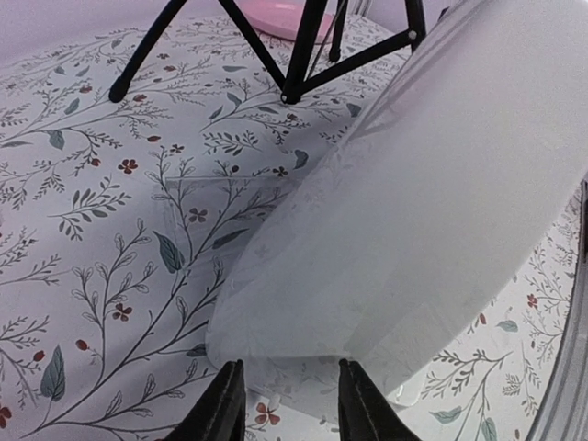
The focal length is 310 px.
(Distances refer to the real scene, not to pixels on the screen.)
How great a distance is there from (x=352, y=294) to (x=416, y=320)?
2.2 cm

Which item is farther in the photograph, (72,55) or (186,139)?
(72,55)

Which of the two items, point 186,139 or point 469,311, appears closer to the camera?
point 469,311

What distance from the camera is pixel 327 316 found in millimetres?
101

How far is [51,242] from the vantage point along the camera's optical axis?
17.5 centimetres

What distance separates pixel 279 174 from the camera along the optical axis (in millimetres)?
264

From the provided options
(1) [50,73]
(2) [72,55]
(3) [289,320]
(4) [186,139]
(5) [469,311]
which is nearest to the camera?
(5) [469,311]

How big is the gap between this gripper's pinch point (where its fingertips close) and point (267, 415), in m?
0.081

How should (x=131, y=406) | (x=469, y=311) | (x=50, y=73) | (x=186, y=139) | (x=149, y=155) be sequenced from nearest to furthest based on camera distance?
(x=469, y=311) < (x=131, y=406) < (x=149, y=155) < (x=186, y=139) < (x=50, y=73)

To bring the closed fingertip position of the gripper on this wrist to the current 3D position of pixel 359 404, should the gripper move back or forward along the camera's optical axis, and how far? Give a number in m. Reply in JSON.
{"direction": "back", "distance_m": 0.027}

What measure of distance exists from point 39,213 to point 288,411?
0.221 meters

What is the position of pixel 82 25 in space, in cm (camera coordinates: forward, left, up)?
(35.8, 33.4, 30.5)

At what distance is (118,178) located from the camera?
222mm

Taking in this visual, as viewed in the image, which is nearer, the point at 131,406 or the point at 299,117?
the point at 131,406

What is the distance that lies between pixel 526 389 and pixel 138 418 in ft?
0.940

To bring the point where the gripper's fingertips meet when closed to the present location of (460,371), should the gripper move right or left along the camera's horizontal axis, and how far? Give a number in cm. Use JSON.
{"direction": "right", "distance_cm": 12.3}

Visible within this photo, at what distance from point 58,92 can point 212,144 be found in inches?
8.39

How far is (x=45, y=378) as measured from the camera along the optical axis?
0.124 m

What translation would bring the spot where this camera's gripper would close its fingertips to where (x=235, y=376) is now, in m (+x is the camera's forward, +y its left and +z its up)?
(-0.012, 0.016, 0.006)

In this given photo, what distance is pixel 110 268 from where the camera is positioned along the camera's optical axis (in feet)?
0.584

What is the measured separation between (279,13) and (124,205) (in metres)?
0.520

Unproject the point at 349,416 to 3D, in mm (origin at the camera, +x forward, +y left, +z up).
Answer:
(74, -16, -56)

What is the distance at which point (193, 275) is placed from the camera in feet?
0.627

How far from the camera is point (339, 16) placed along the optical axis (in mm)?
349

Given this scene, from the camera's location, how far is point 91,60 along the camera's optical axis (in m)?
0.324

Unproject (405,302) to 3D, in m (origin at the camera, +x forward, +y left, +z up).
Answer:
(0.086, -0.034, -0.025)
